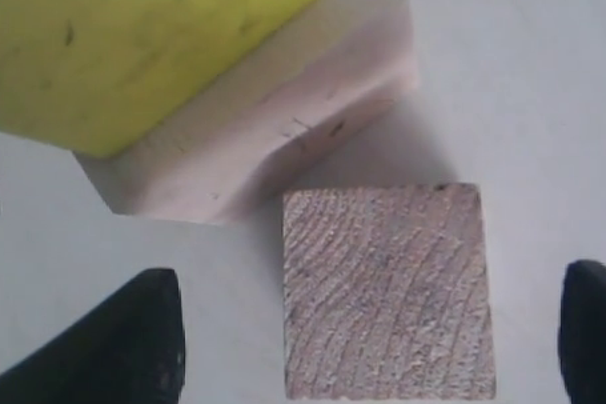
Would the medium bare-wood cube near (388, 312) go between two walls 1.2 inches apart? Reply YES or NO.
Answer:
NO.
